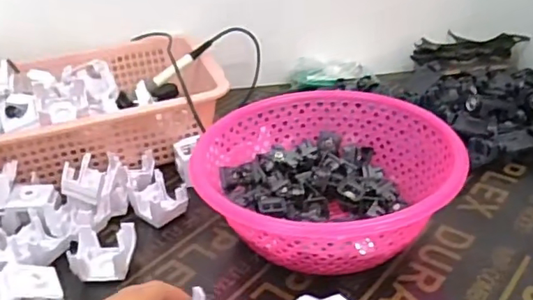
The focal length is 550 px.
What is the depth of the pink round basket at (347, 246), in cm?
56.9
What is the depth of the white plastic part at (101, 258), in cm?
54.0
